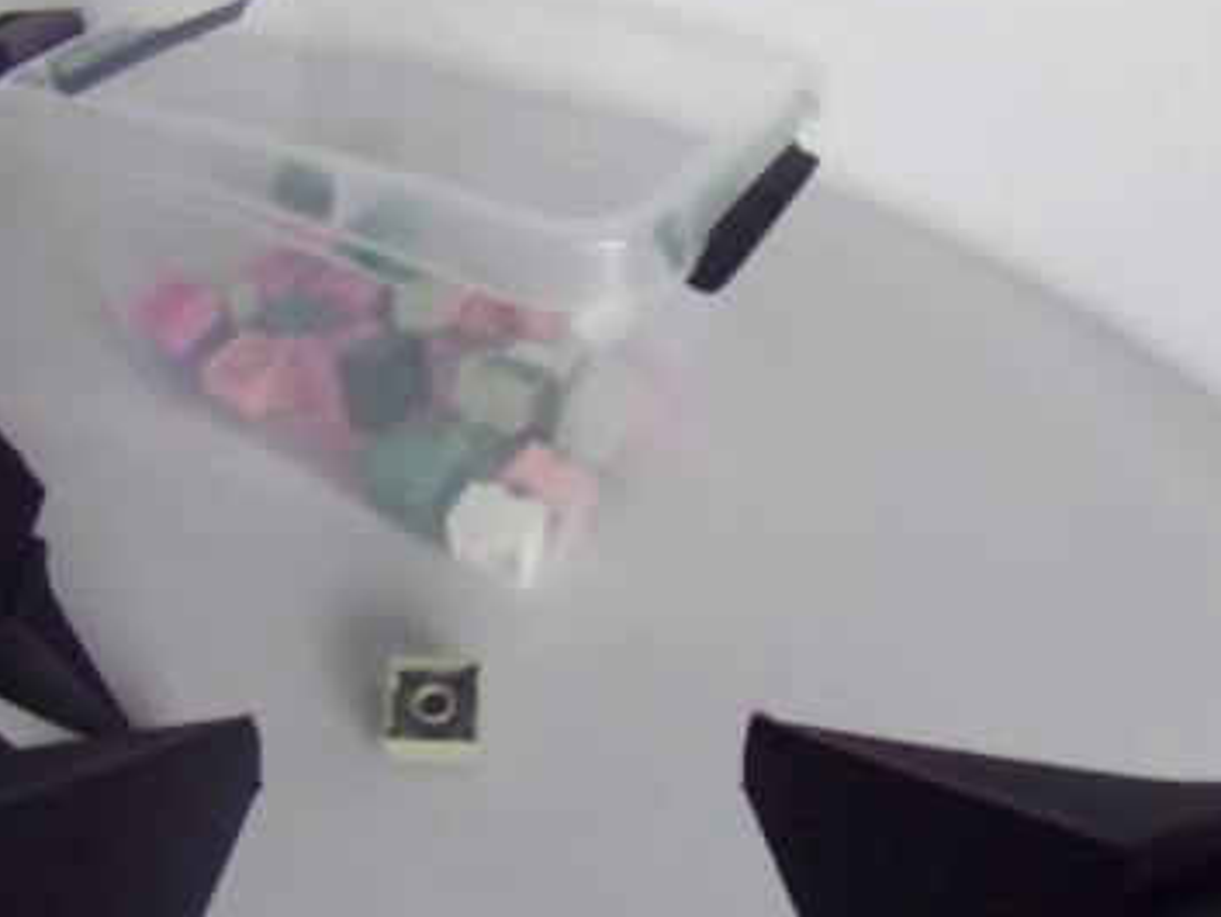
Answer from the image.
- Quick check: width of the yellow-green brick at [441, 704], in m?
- 0.033 m
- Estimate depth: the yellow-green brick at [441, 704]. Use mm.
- 259 mm
